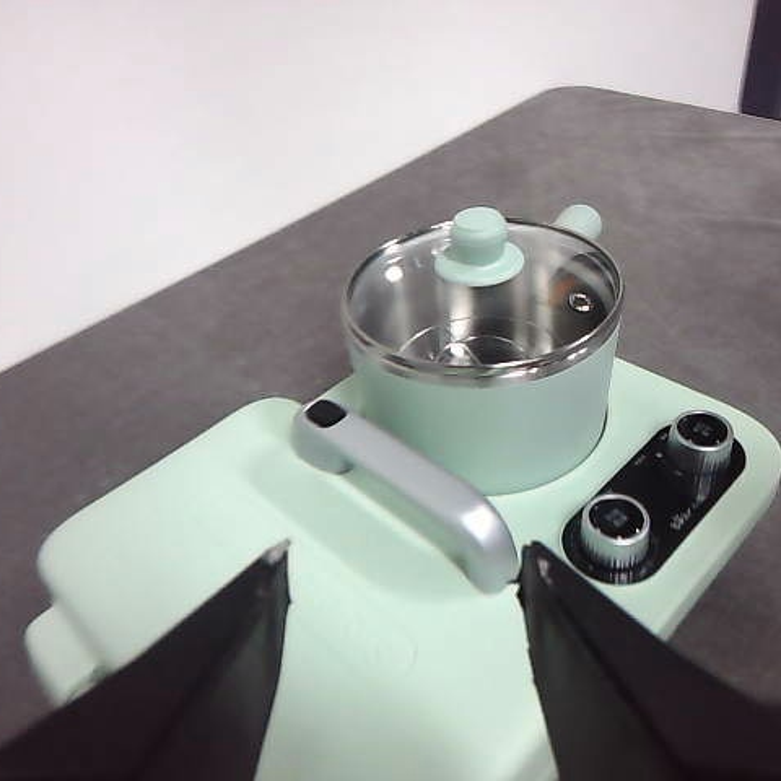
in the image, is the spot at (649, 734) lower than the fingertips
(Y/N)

Y.

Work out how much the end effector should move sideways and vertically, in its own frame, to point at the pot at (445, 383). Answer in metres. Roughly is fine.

You'd move 0.02m right and 0.05m down.

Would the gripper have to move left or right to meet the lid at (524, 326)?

Right.

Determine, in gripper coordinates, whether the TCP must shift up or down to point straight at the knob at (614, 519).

Move down.

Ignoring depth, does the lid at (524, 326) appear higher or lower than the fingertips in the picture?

The lid at (524, 326) is higher in the picture.

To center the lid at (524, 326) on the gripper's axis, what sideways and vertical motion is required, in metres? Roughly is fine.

Shift 0.07m right and 0.05m down.

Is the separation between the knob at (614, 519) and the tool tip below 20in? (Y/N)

Y

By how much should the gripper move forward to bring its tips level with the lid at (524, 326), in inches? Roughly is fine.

Close to 13in.

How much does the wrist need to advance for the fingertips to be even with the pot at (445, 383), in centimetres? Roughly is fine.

24cm from the fingertips.

